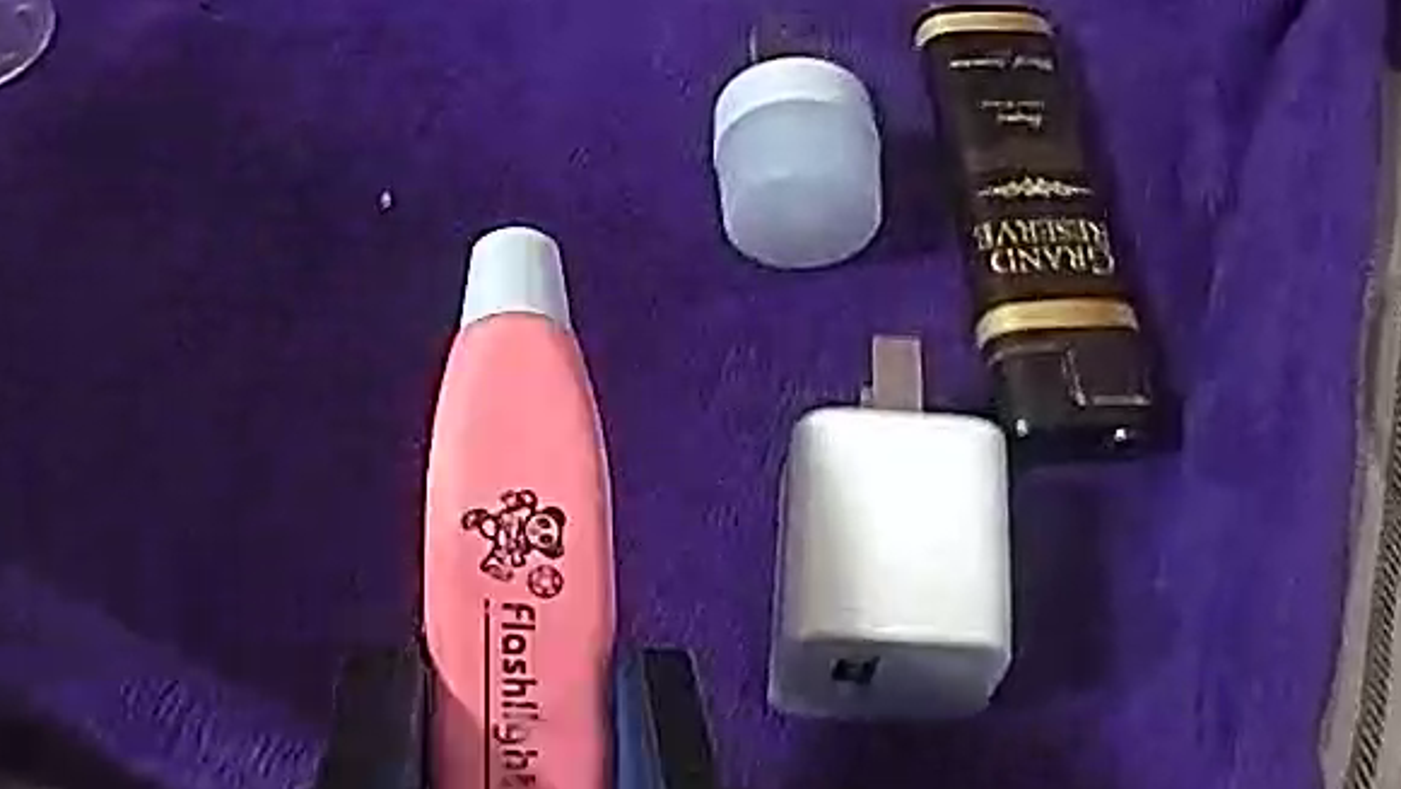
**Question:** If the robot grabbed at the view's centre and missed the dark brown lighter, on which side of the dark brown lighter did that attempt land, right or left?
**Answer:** left

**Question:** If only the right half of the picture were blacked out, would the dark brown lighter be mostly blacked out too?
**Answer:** yes

